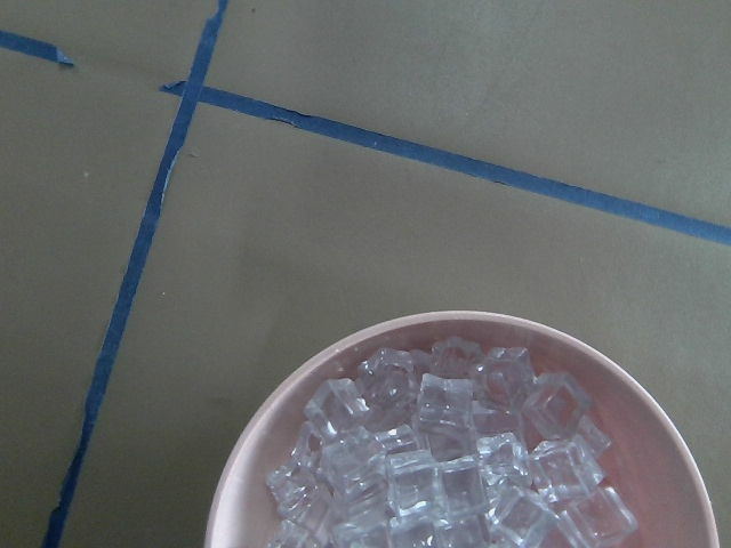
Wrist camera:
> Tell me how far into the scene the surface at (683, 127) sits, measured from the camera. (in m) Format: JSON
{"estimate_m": 0.316}
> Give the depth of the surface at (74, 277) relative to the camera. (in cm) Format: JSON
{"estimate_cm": 31.1}
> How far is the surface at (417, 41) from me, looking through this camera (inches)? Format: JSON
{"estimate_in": 12.6}
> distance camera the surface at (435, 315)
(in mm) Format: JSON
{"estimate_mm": 213}
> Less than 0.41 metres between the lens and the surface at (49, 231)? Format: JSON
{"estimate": true}
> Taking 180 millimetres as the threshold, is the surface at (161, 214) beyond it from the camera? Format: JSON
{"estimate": true}
